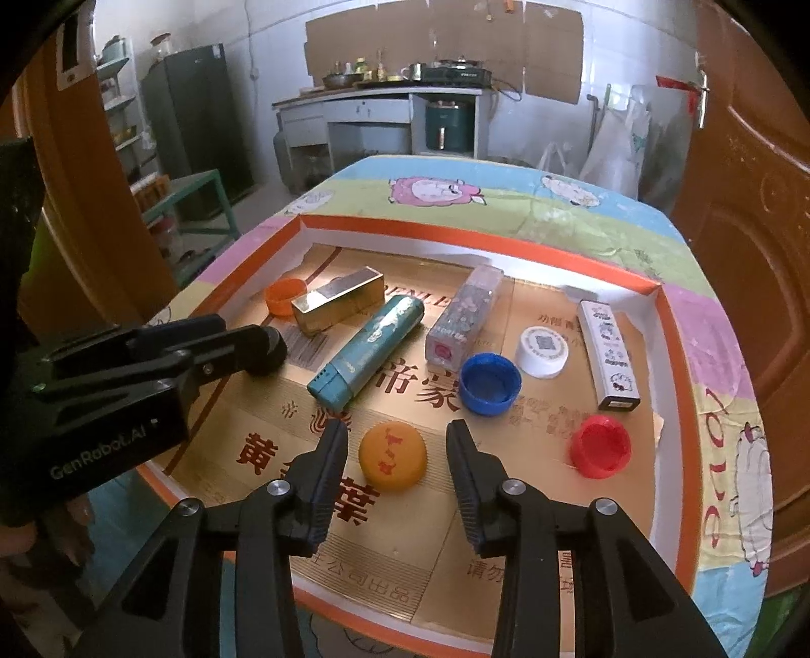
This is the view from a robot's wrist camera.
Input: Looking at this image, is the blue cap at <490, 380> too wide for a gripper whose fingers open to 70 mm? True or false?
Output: false
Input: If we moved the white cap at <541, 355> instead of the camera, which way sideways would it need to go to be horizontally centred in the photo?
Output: left
